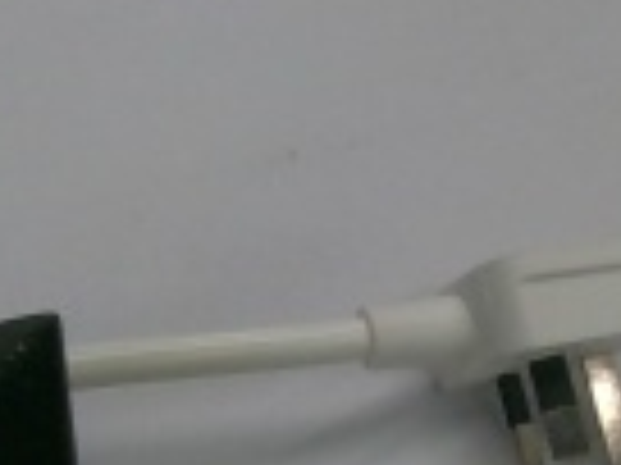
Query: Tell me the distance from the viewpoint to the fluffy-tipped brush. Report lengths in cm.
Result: The camera can't see the fluffy-tipped brush from here.
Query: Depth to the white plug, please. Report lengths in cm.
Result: approx. 15.4 cm
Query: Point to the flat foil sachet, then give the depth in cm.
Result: I don't see a flat foil sachet.
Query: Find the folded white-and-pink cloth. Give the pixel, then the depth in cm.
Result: I can't find the folded white-and-pink cloth in this picture.
